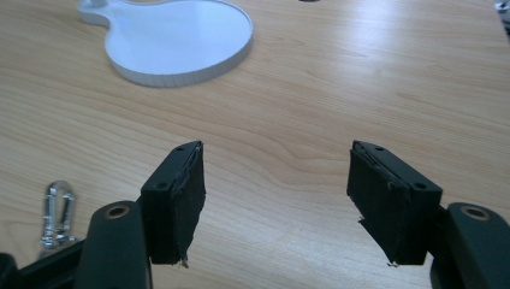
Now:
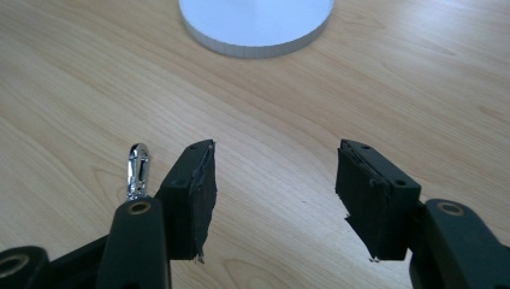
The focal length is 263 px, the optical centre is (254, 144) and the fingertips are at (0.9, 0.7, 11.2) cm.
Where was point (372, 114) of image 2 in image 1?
[305, 115]
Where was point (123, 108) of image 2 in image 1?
[45, 153]
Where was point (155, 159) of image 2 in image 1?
[83, 197]
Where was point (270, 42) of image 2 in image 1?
[197, 67]
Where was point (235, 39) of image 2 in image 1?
[162, 69]
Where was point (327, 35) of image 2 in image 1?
[253, 56]
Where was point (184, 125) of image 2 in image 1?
[115, 158]
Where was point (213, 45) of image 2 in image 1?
[142, 79]
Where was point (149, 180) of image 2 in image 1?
[74, 221]
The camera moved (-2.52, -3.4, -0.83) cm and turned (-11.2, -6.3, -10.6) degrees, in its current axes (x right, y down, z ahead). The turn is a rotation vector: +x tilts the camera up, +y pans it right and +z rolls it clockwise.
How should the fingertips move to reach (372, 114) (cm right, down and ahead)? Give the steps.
Same point in image 1: (305, 115)
Lens distortion: small
Corrected for the turn = (305, 115) rotated by (11.2, 6.3, 10.6) degrees = (348, 73)
Parallax in y = 73 - 114 = -41 px
Pixels from centre = 73 - 144 = -71 px
Depth = (focal length × move down - pixels from centre × move ahead) / parallax = (263 × (-3.4) - (-71) × (-0.83)) / (-41) = (-894.2 - 58.93) / (-41) = -953.13 / (-41) = 23.2 cm
Right of the camera = (x - centre x) × depth / focal length = (372 - 254) × 23.2 / 263 = 10.4 cm
Down from the camera = (y - centre y) × depth / focal length = (114 - 144) × 23.2 / 263 = -2.6 cm
From the fingertips = (right, down, depth) - fingertips = (10.4, -2.6, 23.2) - (0.9, 0.7, 11.2) = (9.5, -3.3, 12.0) cm
Between the fingers? no
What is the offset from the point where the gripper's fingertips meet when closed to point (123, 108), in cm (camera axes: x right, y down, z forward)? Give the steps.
Same point in image 1: (45, 153)
Lens distortion: small
Corrected for the turn = (45, 153) rotated by (11.2, 6.3, 10.6) degrees = (90, 68)
Parallax in y = 68 - 108 = -40 px
Pixels from centre = 68 - 144 = -76 px
Depth = (focal length × move down - pixels from centre × move ahead) / parallax = (263 × (-3.4) - (-76) × (-0.83)) / (-40) = (-894.2 - 63.08) / (-40) = -957.28 / (-40) = 23.9 cm
Right of the camera = (x - centre x) × depth / focal length = (123 - 254) × 23.9 / 263 = -11.9 cm
Down from the camera = (y - centre y) × depth / focal length = (108 - 144) × 23.9 / 263 = -3.3 cm
From the fingertips = (right, down, depth) - fingertips = (-11.9, -3.3, 23.9) - (0.9, 0.7, 11.2) = (-12.8, -4.0, 12.7) cm
Between the fingers? no
